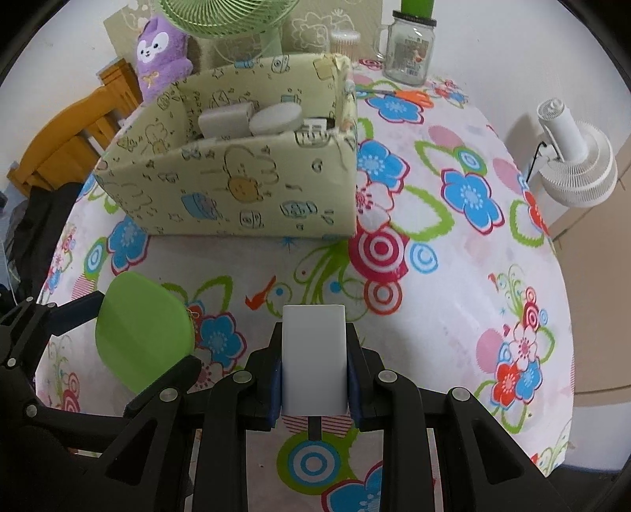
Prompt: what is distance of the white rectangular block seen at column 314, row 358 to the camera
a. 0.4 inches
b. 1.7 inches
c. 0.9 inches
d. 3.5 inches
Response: d. 3.5 inches

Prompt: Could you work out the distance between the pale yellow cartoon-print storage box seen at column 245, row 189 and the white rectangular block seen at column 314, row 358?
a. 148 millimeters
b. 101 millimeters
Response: b. 101 millimeters

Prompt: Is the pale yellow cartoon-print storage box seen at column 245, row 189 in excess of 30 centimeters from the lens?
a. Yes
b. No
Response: b. No

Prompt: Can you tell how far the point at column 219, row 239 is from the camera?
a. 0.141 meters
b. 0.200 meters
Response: b. 0.200 meters

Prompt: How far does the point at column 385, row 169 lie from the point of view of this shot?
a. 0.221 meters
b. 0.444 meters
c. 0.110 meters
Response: a. 0.221 meters

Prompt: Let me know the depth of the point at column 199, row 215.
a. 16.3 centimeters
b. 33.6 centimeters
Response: a. 16.3 centimeters

